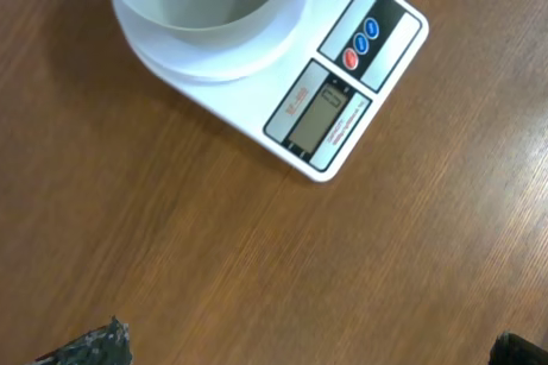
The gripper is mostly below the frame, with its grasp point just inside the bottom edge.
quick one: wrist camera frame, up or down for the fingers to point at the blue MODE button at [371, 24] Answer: Looks like up.
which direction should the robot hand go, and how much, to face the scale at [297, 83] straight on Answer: Move 1.3 centimeters to the left and 3.4 centimeters up to align with the scale at [297, 83].
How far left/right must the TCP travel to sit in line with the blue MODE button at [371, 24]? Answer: My estimate is 4.2 centimeters to the right.
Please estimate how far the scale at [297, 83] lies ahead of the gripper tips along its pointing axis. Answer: Estimated 22.5 centimeters.
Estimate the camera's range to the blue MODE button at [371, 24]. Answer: The camera is 28.9 centimeters from the blue MODE button at [371, 24].
